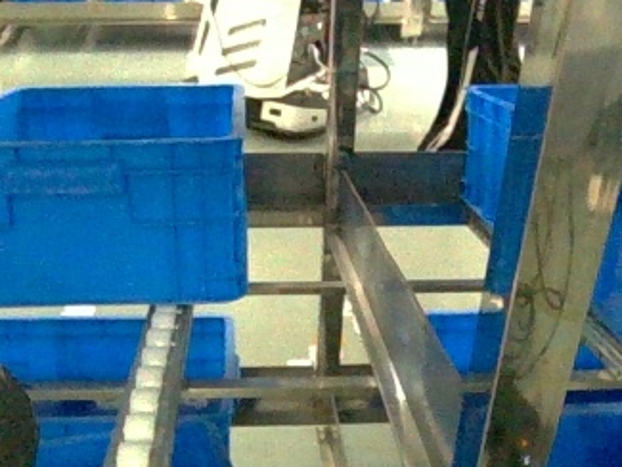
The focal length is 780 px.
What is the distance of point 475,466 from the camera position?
1.381ft

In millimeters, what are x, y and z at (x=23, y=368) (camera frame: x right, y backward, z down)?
(-464, -1248, 219)

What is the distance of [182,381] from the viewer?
2.356 feet

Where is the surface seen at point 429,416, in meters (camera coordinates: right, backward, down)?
(0.087, -0.569, 0.134)

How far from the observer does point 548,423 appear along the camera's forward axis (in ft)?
1.278

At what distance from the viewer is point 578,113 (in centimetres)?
30.7

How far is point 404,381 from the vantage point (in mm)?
657

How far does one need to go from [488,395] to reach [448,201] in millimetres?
778

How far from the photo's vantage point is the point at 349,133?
110.6 cm

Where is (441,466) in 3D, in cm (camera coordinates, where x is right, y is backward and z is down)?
(8.8, -52.5, 15.7)

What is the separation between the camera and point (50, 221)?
701 mm

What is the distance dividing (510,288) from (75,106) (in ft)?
2.758

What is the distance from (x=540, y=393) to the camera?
378 millimetres

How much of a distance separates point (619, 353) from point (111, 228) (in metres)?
0.462

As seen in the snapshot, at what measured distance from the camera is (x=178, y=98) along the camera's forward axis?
1064 mm

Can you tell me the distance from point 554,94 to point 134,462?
14.65 inches
